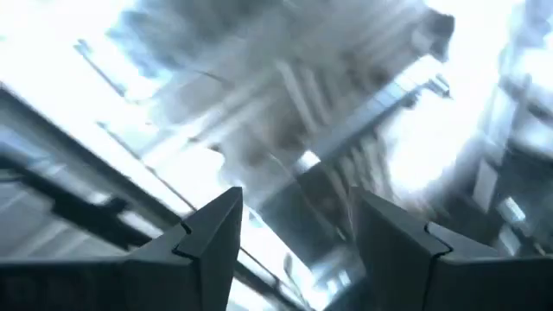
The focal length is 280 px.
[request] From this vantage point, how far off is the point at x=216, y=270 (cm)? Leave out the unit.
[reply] 7.2
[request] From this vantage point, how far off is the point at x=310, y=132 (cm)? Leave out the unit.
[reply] 193.2
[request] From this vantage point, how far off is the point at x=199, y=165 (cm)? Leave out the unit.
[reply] 157.2
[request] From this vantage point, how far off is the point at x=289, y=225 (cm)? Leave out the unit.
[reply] 225.0
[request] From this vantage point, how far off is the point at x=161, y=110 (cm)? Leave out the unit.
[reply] 134.7
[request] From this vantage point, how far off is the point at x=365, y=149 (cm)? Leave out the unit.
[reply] 223.6
